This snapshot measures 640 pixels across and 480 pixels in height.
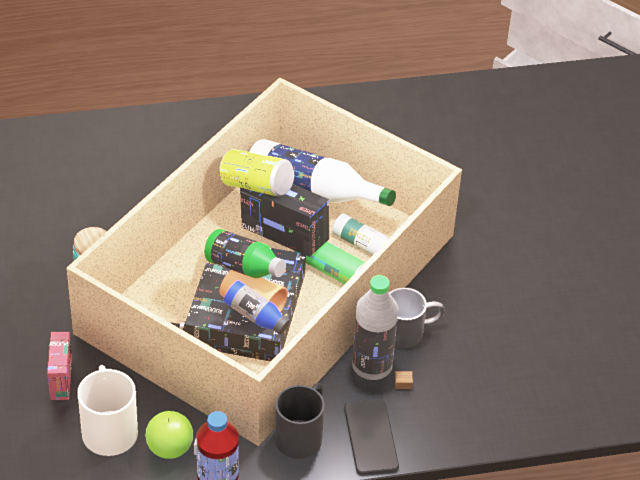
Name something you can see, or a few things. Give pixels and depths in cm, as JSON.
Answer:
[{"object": "box", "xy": [59, 366], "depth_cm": 290.6}]

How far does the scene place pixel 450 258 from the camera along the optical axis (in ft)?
10.51

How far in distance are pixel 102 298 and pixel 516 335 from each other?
728mm

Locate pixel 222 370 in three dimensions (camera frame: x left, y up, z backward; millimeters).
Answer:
(156, -209, -2823)

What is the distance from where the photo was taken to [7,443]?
2.88 meters

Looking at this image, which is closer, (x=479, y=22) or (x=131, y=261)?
(x=131, y=261)

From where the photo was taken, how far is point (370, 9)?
194.72 inches

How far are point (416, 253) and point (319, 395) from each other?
1.274 feet

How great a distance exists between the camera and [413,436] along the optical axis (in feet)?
9.60

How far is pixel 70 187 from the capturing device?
329.2 cm

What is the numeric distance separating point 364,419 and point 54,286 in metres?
0.62

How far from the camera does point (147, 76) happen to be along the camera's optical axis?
471.9 cm

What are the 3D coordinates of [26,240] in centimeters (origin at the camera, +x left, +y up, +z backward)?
(53.3, -0.1, -319.6)

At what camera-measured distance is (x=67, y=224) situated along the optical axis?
322.7 cm

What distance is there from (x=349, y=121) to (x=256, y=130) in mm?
181

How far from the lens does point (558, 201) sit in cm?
331.4

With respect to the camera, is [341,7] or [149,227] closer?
[149,227]

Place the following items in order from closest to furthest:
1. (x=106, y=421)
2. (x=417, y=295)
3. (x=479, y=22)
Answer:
(x=106, y=421) < (x=417, y=295) < (x=479, y=22)
